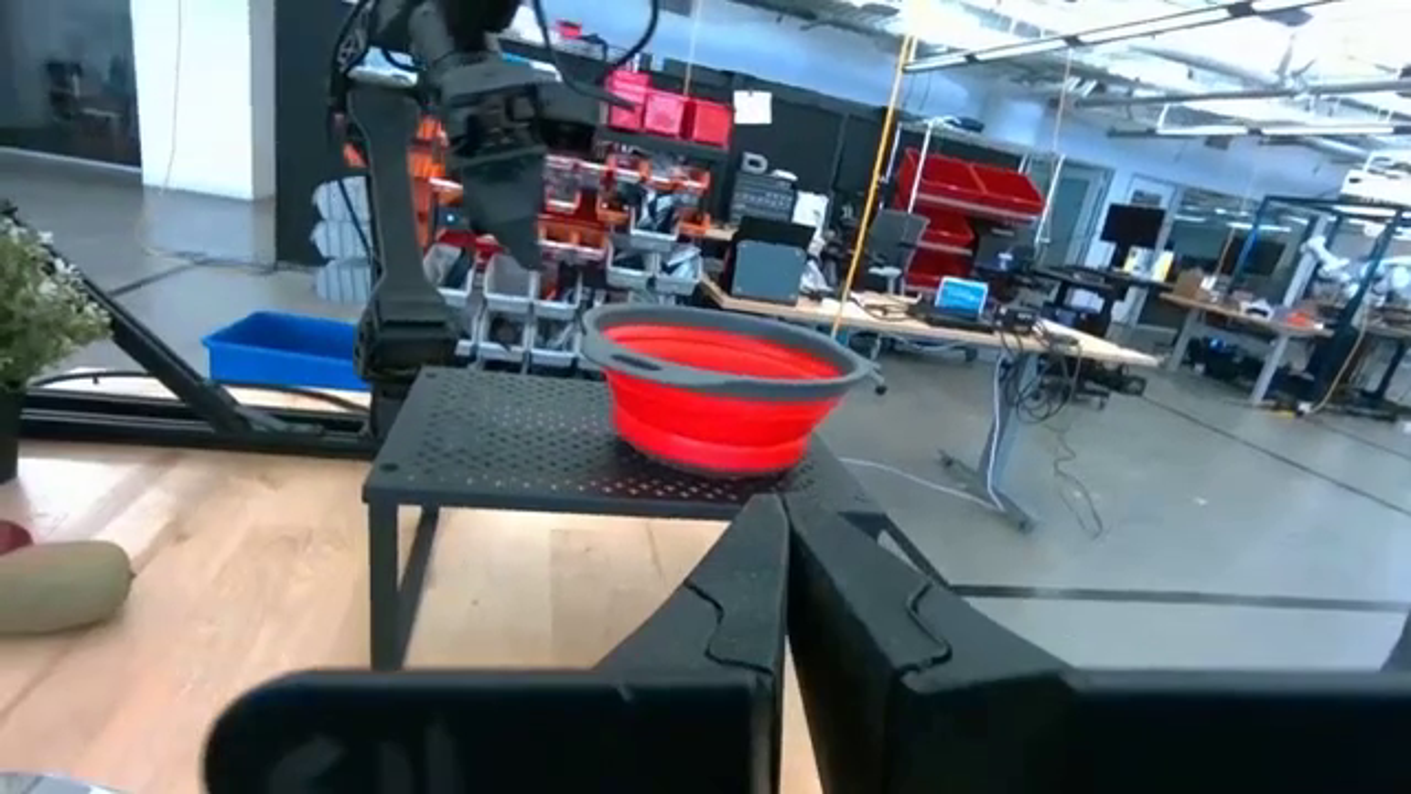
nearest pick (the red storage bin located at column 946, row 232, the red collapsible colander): the red collapsible colander
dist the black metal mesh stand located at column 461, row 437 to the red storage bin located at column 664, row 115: 203.8 centimeters
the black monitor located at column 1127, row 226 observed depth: 529.6 centimeters
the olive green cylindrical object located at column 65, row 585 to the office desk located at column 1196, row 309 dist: 675.1 centimeters
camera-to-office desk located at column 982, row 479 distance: 329.5 centimeters
